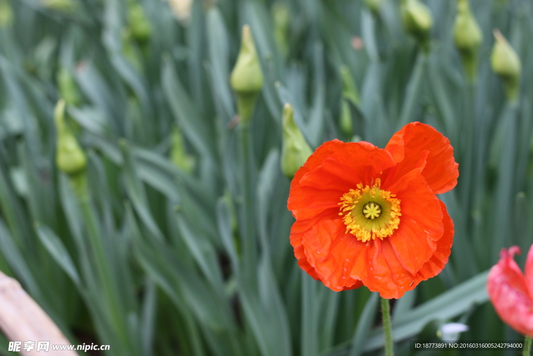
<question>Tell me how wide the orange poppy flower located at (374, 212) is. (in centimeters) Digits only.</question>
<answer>7.5</answer>
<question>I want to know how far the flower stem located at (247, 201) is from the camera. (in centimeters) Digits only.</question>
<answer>39.5</answer>
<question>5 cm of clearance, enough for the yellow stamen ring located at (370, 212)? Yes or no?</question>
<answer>Yes</answer>
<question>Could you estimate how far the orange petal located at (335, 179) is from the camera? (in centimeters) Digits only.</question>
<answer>28.3</answer>
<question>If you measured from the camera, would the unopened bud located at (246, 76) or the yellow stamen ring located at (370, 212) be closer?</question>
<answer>yellow stamen ring</answer>
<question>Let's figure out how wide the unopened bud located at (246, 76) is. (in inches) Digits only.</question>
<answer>0.6</answer>
